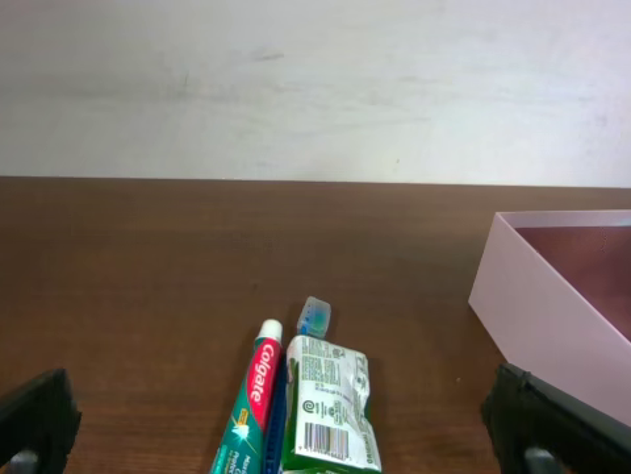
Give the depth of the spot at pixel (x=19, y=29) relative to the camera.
About 0.503 metres.
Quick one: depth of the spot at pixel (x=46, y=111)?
About 0.555 metres.
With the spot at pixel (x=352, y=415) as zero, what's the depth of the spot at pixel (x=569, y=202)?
About 0.360 metres.
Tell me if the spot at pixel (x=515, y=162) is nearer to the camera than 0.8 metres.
Yep.
